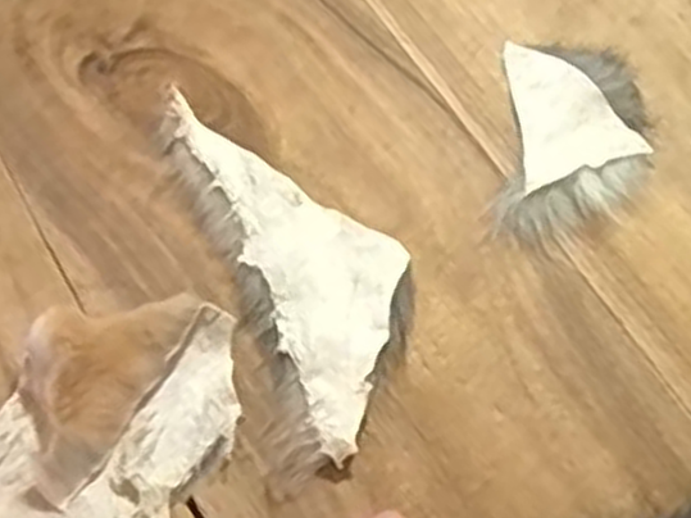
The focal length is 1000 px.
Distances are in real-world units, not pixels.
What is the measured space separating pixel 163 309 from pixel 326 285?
0.080 m

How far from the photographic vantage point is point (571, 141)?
0.539 meters

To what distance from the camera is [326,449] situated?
463 mm

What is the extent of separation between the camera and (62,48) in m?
0.592

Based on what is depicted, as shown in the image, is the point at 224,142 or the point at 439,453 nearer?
the point at 439,453

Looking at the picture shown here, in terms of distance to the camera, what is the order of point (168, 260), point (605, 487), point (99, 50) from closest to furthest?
point (605, 487)
point (168, 260)
point (99, 50)

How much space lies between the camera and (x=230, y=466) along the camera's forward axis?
1.544ft

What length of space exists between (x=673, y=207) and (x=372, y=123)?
6.69 inches

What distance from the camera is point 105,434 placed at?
18.35 inches

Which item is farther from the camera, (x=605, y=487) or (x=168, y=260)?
(x=168, y=260)

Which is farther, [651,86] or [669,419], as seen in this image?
[651,86]

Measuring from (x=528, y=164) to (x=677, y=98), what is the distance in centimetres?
10.0

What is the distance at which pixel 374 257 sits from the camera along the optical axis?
20.15 inches

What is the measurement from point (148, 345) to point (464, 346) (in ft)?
0.502

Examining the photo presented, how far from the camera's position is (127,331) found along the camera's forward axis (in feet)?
1.567

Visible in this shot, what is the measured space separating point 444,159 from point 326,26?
4.56 inches

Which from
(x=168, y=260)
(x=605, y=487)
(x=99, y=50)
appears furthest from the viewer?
(x=99, y=50)

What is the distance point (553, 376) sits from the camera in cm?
48.7

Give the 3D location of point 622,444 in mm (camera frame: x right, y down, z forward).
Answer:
(131, 87, 468)

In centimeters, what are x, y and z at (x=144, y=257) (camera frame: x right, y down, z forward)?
(-10.4, -0.1, 52.8)

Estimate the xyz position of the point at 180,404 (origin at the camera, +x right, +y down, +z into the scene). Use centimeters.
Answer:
(-7.8, 6.9, 48.0)

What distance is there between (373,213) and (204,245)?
91 millimetres

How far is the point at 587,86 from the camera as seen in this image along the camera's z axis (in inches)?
21.59
